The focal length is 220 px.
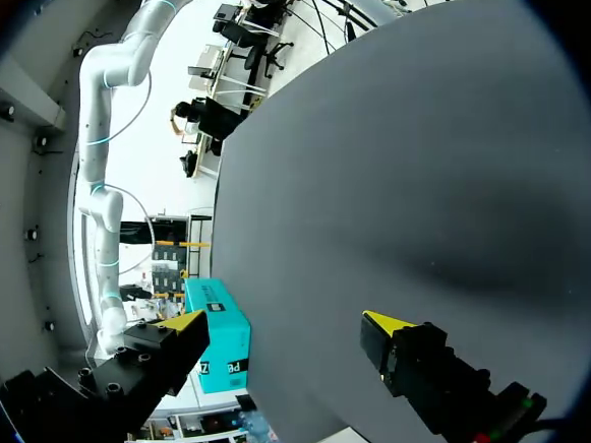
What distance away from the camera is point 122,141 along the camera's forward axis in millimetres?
2290

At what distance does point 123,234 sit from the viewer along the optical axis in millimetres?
1766

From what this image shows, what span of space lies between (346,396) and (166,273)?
3.037 m

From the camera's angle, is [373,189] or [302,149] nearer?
[373,189]

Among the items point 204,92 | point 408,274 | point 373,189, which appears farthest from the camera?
point 204,92

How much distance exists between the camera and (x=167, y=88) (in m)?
2.528

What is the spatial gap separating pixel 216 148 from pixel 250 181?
2.259 metres

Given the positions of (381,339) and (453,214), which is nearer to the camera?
(381,339)

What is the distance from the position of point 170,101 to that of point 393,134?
3.631m

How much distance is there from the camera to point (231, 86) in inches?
114.75

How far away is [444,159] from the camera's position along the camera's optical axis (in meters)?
0.186

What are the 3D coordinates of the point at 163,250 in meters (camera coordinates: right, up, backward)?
(-1.803, -0.376, -2.520)

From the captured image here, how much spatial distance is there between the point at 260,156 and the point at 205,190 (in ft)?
9.069

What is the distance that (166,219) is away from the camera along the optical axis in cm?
249.3

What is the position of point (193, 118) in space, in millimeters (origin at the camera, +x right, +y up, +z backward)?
(-1080, 1139, -1949)

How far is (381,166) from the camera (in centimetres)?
25.9

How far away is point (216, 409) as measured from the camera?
1901 millimetres

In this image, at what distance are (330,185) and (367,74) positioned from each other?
204mm

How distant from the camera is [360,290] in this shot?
0.269 m

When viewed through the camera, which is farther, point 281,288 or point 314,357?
point 281,288

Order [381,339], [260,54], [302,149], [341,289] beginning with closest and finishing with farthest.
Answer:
[381,339] → [341,289] → [302,149] → [260,54]

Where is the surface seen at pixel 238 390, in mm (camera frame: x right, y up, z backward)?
(-824, -2522, -2391)

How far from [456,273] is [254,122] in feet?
2.362
